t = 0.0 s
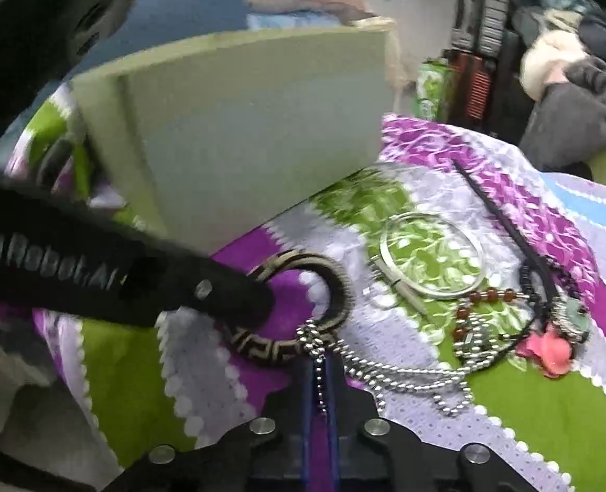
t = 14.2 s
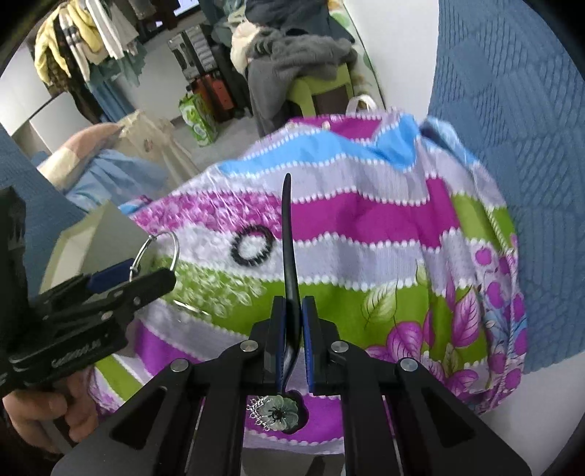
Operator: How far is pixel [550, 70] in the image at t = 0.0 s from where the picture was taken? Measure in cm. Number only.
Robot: 71.1
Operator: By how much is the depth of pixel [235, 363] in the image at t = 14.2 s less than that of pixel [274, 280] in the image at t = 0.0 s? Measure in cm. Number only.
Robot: 7.5
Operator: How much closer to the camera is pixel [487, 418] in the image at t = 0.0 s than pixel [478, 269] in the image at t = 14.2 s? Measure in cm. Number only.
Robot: 3.8
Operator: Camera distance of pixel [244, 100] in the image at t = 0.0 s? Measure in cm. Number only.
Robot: 14.1
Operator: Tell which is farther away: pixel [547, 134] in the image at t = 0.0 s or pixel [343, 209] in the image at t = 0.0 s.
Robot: pixel [547, 134] in the image at t = 0.0 s
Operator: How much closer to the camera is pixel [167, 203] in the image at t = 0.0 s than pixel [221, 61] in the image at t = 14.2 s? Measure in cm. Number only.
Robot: 89.4
